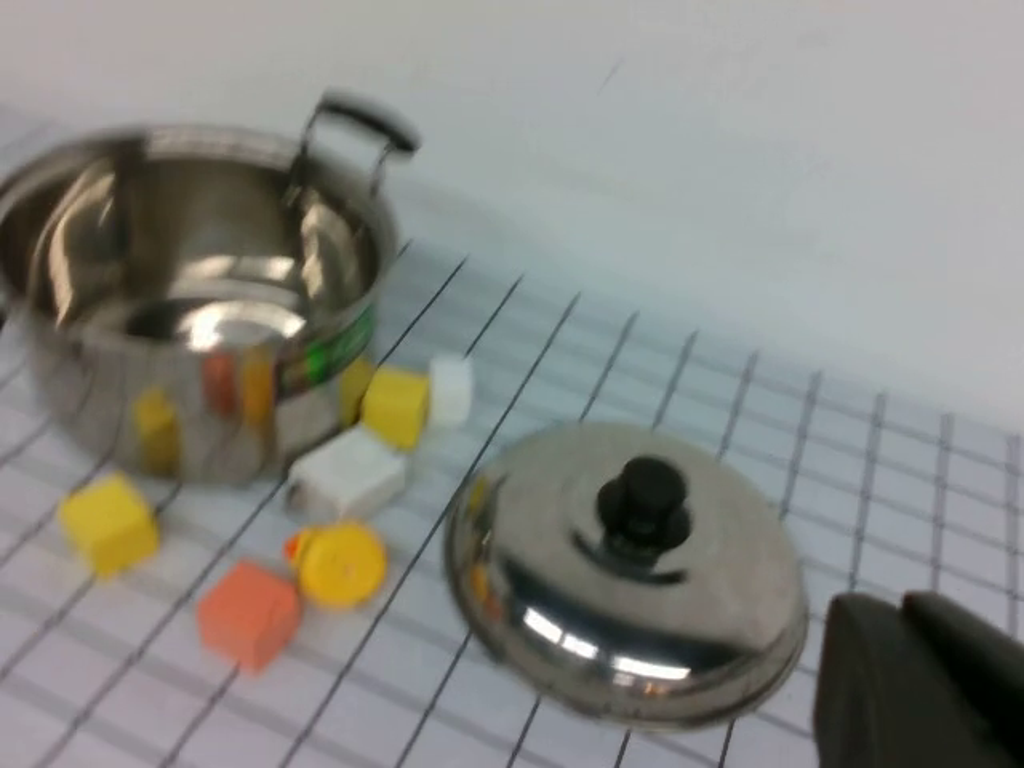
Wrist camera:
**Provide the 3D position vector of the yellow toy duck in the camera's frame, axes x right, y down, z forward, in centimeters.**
(-8.9, 8.2, 51.3)

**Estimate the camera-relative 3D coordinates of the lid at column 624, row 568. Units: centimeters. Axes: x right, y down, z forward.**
(6.2, 8.8, 51.8)

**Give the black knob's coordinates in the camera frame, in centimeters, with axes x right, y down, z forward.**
(7.1, 5.5, 51.6)

